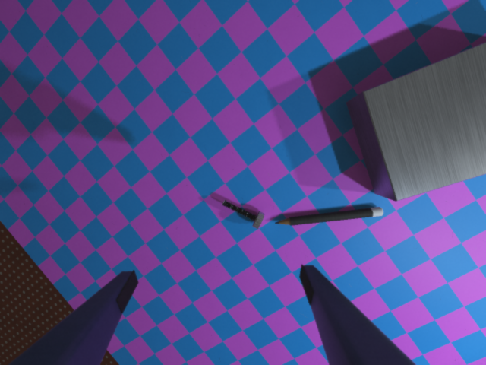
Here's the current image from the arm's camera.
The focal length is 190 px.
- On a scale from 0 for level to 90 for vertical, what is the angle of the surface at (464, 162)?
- 0 deg
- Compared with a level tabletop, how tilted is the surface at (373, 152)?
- 90 deg
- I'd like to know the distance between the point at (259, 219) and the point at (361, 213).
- 11 centimetres
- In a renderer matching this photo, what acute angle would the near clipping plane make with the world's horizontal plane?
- 11 deg
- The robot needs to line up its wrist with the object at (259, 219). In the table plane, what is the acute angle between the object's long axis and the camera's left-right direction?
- 26 deg
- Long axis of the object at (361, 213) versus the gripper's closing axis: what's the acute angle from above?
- 8 deg
